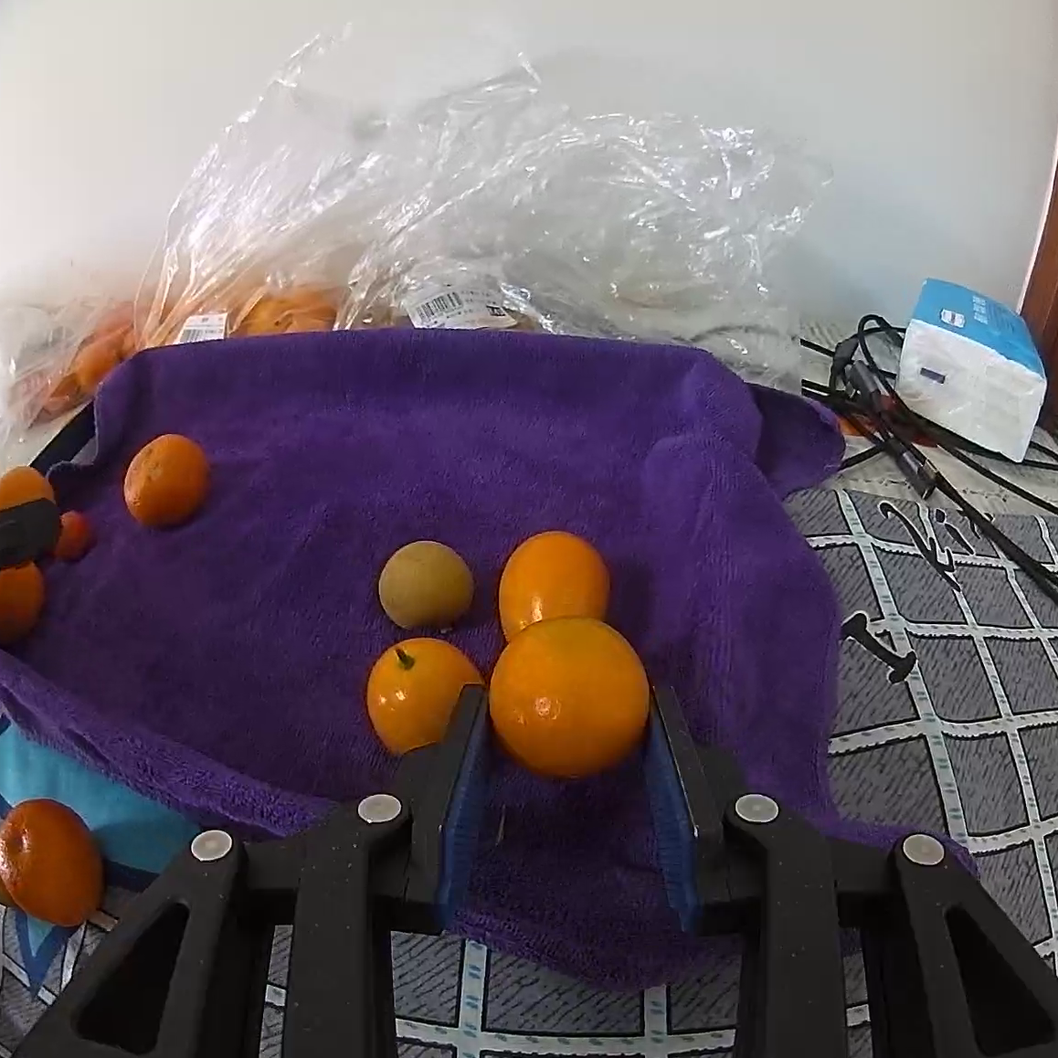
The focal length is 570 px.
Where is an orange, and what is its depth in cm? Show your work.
Position in the image: (568, 685)
Endpoints: (489, 697), (648, 697)
Apparent size = 648 − 489 = 159 px
Real size ≈ 3.1 cm
Depth = focal length × real size / apparent size = 570 × 3.1 / 159 = 11.1 cm
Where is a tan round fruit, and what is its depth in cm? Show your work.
Position in the image: (427, 586)
Endpoints: (378, 585), (473, 582)
Apparent size = √((473 − 378)² + (585 − 582)²) = 95 px
Real size ≈ 2.8 cm
Depth = focal length × real size / apparent size = 570 × 2.8 / 95 = 16.8 cm
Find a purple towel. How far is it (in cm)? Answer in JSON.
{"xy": [198, 661], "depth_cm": 15.6}
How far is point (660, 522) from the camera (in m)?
0.190
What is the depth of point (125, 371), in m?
0.240
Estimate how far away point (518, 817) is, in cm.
12.9
